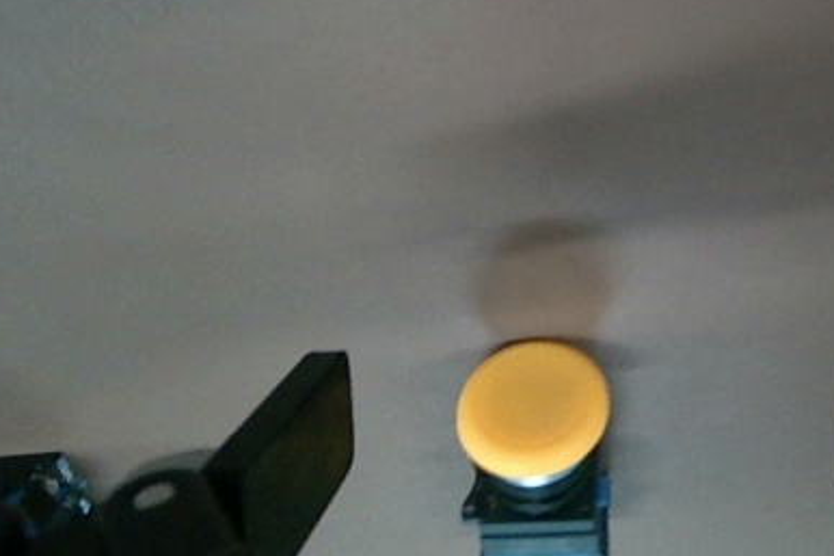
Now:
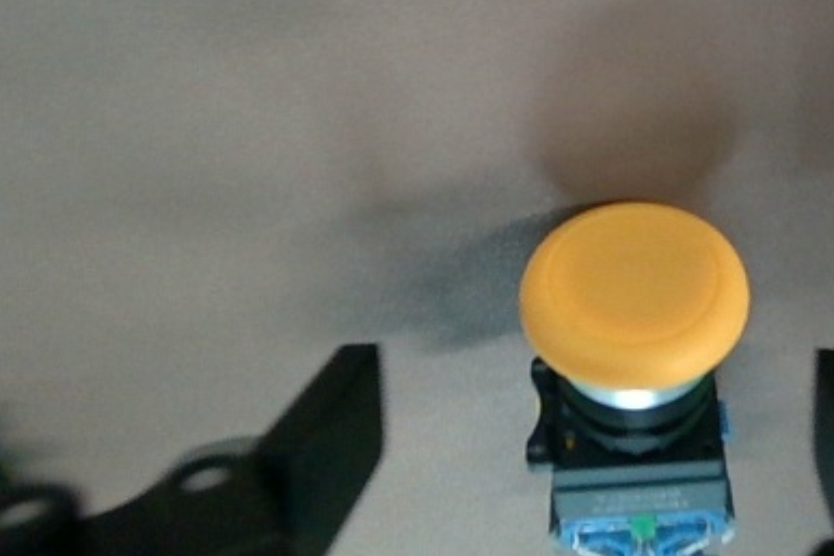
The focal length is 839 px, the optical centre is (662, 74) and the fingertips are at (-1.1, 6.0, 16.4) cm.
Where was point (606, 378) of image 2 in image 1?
[512, 468]
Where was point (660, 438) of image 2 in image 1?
[550, 505]
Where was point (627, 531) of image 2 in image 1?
out of view
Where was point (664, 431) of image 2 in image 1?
[553, 500]
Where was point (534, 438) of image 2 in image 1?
[468, 500]
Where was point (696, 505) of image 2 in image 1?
[578, 551]
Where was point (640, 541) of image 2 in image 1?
out of view
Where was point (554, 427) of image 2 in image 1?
[482, 493]
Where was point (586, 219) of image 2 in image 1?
[500, 357]
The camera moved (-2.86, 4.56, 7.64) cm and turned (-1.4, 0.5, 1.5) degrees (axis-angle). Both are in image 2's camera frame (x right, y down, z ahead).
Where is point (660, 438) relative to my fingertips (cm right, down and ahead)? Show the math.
In image 1: (550, 505)
Lens distortion: small
Without the rotation = (550, 505) rotated by (1.4, -0.5, -1.5) degrees = (555, 483)
Disparity in x = 555 − 660 = -105 px
Pixels from centre = 555 − 662 = -107 px
Depth = (focal length × move right − pixels from centre × move ahead) / disparity = (839 × (-2.86) − (-107) × 7.64) / (-105) = (-2399.54 − (-817.48)) / (-105) = -1582.06 / (-105) = 15.1 cm
Right of the camera = (x − centre x) × depth / focal length = (660 − 662) × 15.1 / 839 = 0.0 cm
Down from the camera = (y − centre y) × depth / focal length = (438 − 74) × 15.1 / 839 = 6.6 cm
Offset = (right, down, depth) − fingertips = (0.0, 6.6, 15.1) − (-1.1, 6.0, 16.4) = (1.1, 0.6, -1.3) cm
Between the fingers? yes
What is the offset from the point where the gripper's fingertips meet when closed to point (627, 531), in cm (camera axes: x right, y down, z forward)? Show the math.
In image 1: out of view, so can't triangulate
Estimated depth ≈ 15.7 cm
Right of the camera = (x − centre x) × depth / focal length = (627 − 662) × 15.7 / 839 = -0.7 cm
Down from the camera = (y − centre y) × depth / focal length = (531 − 74) × 15.7 / 839 = 8.6 cm
Offset = (right, down, depth) − fingertips = (-0.7, 8.6, 15.7) − (-1.1, 6.0, 16.4) = (0.4, 2.6, -0.7) cm
Between the fingers? no
